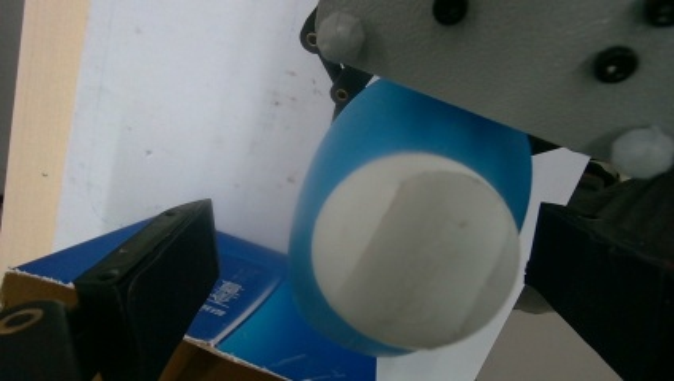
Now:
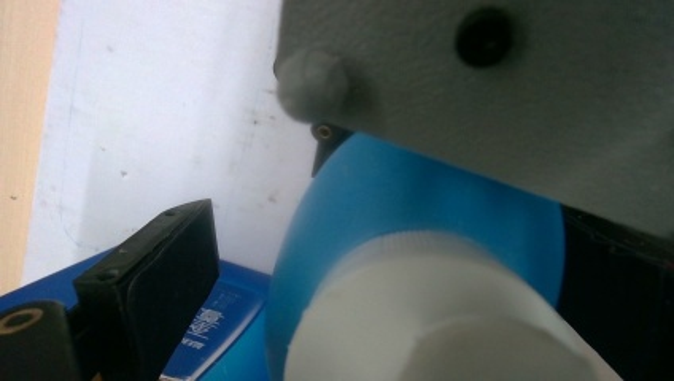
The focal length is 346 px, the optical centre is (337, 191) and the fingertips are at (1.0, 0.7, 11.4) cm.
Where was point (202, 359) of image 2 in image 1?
[224, 325]
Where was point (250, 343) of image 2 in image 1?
[269, 314]
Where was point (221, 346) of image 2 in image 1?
[241, 315]
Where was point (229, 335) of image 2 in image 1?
[249, 306]
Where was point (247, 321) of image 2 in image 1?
[265, 294]
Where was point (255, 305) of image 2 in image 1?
[273, 281]
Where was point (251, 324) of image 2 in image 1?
[270, 297]
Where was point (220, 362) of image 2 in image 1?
[240, 329]
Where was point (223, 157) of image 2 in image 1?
[244, 138]
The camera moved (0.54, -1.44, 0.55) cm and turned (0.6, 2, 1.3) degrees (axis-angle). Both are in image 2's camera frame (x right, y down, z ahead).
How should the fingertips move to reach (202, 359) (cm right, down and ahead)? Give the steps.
Match in image 1: (224, 325)
Lens distortion: small
With the camera's turn undone = (224, 325) rotated by (-0.6, -2, -1.3) degrees = (213, 334)
Disparity in y = 334 − 359 = -25 px
Pixels from centre = 334 − 191 = 143 px
Depth = (focal length × move down − pixels from centre × move ahead) / disparity = (346 × (-1.44) − 143 × 0.55) / (-25) = (-498.24 − 78.65) / (-25) = -576.89 / (-25) = 23.1 cm
Right of the camera ≈ -9.1 cm
Down from the camera ≈ 11.4 cm
From the fingertips = (right, down, depth) − fingertips = (-9.1, 11.4, 23.1) − (1.0, 0.7, 11.4) = (-10.1, 10.7, 11.7) cm
Is that point where the fingertips would close? no
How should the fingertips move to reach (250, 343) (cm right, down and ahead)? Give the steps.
Match in image 1: (269, 314)
Lens distortion: small
With the camera's turn undone = (269, 314) rotated by (-0.6, -2, -1.3) degrees = (259, 321)
Disparity in y = 321 − 343 = -22 px
Pixels from centre = 321 − 191 = 130 px
Depth = (focal length × move down − pixels from centre × move ahead) / disparity = (346 × (-1.44) − 130 × 0.55) / (-22) = (-498.24 − 71.5) / (-22) = -569.74 / (-22) = 25.9 cm
Right of the camera ≈ -6.6 cm
Down from the camera ≈ 11.5 cm
From the fingertips = (right, down, depth) − fingertips = (-6.6, 11.5, 25.9) − (1.0, 0.7, 11.4) = (-7.6, 10.8, 14.5) cm
Is that point where the fingertips would close? no
